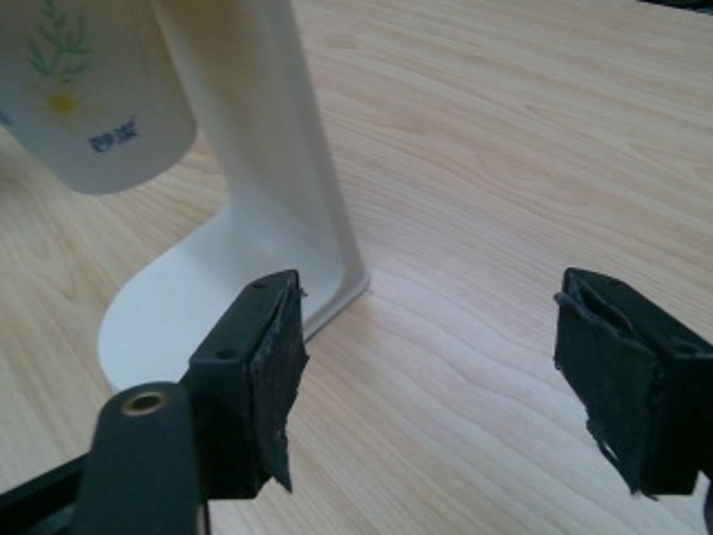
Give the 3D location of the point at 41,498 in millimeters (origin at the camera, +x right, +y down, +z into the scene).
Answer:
(-40, 29, 63)

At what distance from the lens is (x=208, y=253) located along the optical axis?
27.0cm

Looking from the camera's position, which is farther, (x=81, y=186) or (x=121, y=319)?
(x=121, y=319)

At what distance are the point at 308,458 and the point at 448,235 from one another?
135 millimetres

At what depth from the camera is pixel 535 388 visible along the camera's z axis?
0.651 ft

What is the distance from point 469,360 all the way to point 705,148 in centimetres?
20.2

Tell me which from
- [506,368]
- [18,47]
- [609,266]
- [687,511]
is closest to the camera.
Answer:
[18,47]

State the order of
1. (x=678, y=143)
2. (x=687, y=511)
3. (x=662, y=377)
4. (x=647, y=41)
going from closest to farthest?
(x=662, y=377) < (x=687, y=511) < (x=678, y=143) < (x=647, y=41)

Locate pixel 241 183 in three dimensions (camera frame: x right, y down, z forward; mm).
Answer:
(-60, -44, 259)

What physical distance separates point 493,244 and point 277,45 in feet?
0.496

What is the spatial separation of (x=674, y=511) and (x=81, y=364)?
26.9 cm

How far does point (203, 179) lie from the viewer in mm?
335

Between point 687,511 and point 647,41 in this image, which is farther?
point 647,41

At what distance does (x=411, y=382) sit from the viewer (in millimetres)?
212

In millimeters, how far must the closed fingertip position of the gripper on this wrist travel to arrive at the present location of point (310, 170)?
99

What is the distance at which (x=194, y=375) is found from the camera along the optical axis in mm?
72

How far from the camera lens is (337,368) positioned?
223 millimetres

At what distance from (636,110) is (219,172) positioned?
0.924 feet

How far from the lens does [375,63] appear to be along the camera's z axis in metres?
0.399

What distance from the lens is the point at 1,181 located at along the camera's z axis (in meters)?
0.377

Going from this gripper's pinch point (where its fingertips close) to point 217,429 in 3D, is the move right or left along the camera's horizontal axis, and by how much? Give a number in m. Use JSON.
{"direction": "left", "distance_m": 0.037}

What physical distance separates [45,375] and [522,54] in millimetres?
381

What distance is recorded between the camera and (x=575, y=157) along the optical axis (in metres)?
0.286

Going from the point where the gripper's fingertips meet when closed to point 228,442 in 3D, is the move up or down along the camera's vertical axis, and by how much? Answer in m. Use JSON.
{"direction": "down", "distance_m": 0.017}

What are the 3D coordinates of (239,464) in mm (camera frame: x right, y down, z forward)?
(-17, 30, 73)

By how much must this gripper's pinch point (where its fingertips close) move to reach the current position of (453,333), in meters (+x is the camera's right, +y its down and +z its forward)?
(0.029, 0.022, 0.113)

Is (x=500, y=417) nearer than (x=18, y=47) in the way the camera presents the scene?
No
